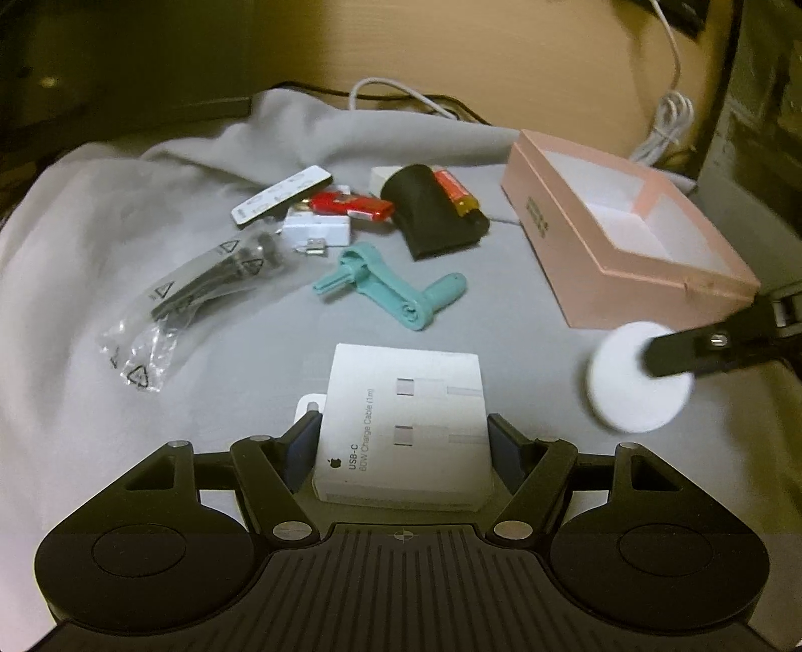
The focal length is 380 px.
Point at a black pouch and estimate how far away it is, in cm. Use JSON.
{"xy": [434, 211], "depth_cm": 26.9}
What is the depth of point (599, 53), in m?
0.332
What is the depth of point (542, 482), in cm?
7.7
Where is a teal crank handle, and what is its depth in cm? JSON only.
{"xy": [396, 289], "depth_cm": 21.7}
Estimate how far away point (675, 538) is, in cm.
4.9
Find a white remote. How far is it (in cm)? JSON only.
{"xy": [281, 193], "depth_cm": 27.9}
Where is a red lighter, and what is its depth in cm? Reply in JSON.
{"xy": [351, 206], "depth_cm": 26.5}
